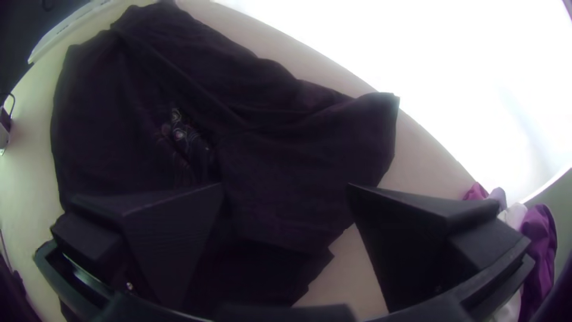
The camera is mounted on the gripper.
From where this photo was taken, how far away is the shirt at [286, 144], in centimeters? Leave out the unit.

21.1

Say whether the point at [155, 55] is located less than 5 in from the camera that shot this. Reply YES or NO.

NO

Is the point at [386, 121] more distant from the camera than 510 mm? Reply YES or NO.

NO

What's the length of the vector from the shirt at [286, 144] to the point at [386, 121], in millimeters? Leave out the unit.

136

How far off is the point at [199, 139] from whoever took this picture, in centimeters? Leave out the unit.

20.0

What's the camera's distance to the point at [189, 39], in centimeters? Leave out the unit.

29.5

